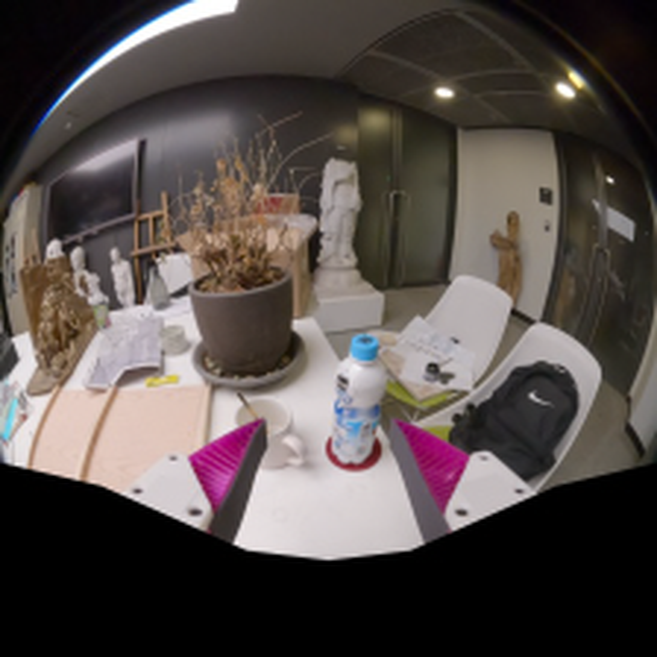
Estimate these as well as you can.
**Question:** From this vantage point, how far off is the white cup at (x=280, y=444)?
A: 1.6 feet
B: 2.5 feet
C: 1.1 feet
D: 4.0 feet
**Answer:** C

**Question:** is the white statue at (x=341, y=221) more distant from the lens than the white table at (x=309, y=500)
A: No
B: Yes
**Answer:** B

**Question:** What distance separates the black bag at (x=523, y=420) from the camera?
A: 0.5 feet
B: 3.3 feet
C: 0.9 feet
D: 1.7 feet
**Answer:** D

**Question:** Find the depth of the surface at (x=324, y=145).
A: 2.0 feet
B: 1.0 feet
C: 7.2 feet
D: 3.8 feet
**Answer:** C

